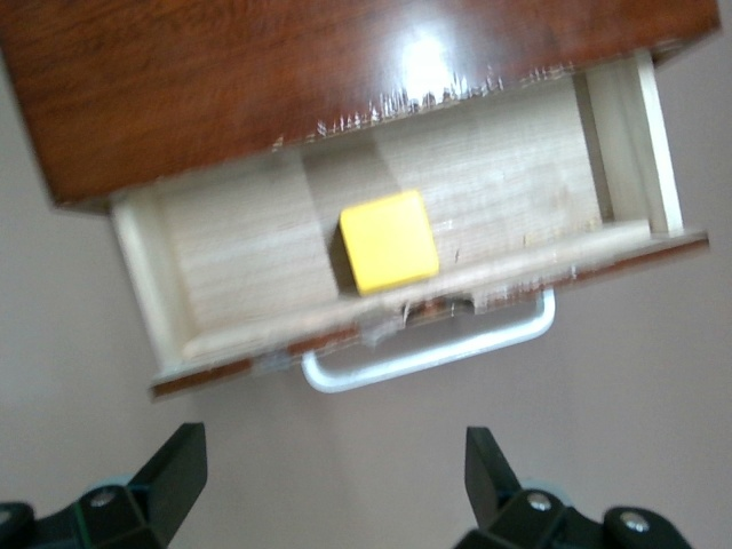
> If I poke the right side of the yellow block @ x=387, y=233, as seen in the image, does it move closer to the handle @ x=517, y=332?
No
> To crop away whatever lies beyond the handle @ x=517, y=332, on the side opposite the yellow block @ x=387, y=233, which edge of the image would you trim, right or left?
Right
> Where should a robot be, left or right of the drawer @ x=544, y=182, to pull it away from the side edge of the picture it's nearest?
Left
> If you pull the drawer @ x=544, y=182 toward the centre of the photo, on which side of it are you, right or left?
Left
